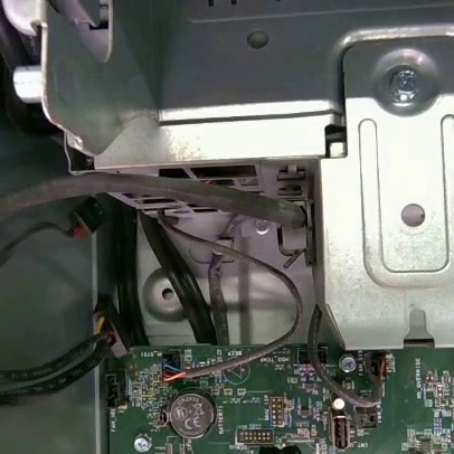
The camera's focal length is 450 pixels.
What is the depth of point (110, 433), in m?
0.206
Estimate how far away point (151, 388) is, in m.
0.205
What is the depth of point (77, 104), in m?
0.075
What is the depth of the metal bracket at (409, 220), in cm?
12.2
